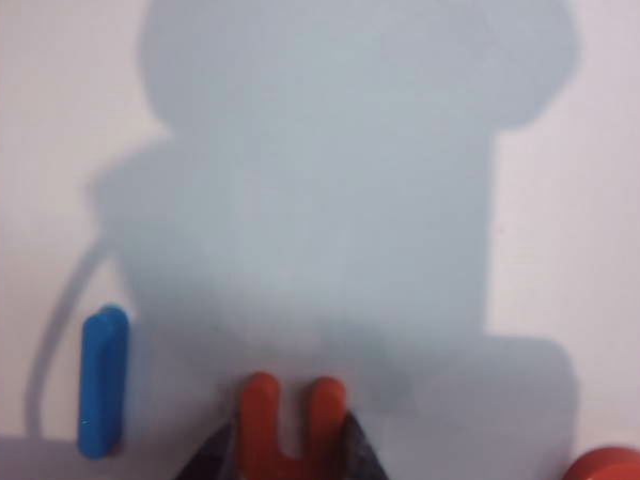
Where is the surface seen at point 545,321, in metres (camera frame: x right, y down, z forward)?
(0.041, 0.015, 0.088)

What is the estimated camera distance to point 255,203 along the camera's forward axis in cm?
9.1

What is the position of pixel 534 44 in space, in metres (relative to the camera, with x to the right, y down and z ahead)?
(0.036, -0.033, 0.081)

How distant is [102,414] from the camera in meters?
0.10

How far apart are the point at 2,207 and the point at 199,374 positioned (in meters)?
0.05

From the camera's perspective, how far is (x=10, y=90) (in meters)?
0.09

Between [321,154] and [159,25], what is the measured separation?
37 mm

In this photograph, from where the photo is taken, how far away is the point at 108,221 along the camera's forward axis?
95mm

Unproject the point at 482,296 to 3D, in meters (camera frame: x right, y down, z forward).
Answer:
(0.030, 0.010, 0.089)

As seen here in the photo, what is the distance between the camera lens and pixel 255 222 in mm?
92

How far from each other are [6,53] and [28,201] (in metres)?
0.03

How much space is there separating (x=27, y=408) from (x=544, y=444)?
105 millimetres

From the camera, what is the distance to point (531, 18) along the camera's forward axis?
80 mm

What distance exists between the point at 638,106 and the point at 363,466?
0.248 ft

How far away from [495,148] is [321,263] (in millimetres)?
37

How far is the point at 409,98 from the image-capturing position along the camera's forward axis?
8.5 cm

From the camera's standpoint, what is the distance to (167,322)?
9.7 centimetres

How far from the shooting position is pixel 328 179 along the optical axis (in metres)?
0.09
